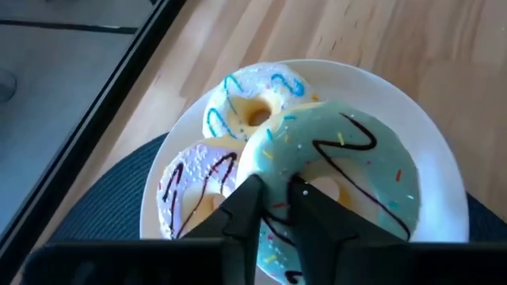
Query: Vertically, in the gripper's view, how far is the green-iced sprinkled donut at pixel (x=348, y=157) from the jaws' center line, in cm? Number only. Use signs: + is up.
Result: 1.6
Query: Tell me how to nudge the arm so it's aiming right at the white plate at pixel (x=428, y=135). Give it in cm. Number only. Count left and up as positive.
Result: [-8.5, 1.2]
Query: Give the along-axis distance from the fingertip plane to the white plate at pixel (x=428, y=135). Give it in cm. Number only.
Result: 3.8
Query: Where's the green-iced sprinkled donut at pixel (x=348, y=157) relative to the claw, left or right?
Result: right
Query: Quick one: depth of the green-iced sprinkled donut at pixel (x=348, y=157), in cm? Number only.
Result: 10.2
